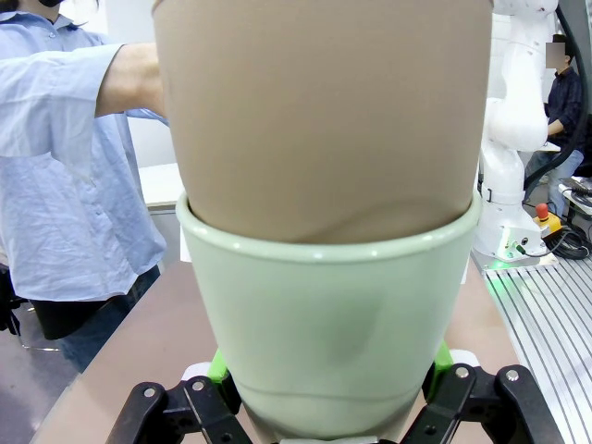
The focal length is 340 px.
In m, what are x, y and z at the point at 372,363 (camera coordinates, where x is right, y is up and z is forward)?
(0.017, -0.031, 0.071)

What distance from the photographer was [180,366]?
41.4cm

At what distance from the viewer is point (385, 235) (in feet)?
0.191

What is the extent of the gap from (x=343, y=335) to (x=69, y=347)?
692 mm

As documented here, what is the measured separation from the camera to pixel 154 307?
0.547 m

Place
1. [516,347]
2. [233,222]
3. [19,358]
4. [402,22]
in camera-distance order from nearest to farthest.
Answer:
[402,22], [233,222], [516,347], [19,358]

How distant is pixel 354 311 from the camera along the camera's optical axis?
6.2 cm

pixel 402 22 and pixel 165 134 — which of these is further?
pixel 165 134

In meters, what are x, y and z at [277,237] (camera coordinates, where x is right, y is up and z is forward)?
(-0.004, -0.002, 0.060)

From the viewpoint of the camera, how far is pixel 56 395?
4.610ft

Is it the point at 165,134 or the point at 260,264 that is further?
the point at 165,134

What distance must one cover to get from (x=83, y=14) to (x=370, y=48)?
7.239ft

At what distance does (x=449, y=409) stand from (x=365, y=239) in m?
0.058

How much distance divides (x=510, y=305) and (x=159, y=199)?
1.138m

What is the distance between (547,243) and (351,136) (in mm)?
990

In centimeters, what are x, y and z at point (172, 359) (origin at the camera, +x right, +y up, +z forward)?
(-17.6, -18.7, 42.8)

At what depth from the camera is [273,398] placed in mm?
83

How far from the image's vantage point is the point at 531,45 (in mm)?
527

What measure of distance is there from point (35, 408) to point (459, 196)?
2.216 m

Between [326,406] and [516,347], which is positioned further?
[516,347]

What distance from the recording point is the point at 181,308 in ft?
1.762

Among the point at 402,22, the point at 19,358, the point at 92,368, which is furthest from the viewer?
the point at 19,358

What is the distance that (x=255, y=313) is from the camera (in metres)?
0.067
